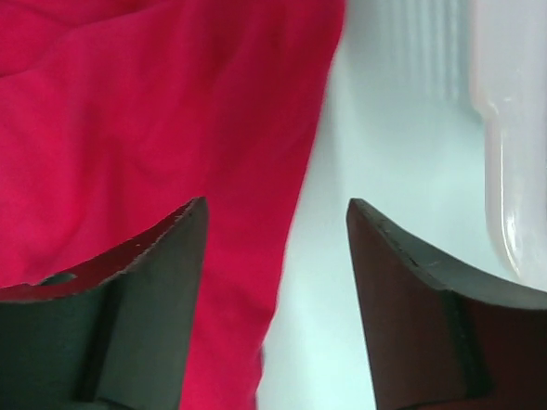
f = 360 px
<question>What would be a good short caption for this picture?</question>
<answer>Open gripper over a red cloth</answer>
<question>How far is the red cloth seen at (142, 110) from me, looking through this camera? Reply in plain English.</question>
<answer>The depth of the red cloth seen at (142, 110) is 219 millimeters.</answer>
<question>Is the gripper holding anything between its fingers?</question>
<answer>No, its fingers are open with nothing gripped between them.</answer>
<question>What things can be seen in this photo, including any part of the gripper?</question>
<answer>Red cloth, pale glossy plastic-looking object, white surface, two dark gripper fingers</answer>
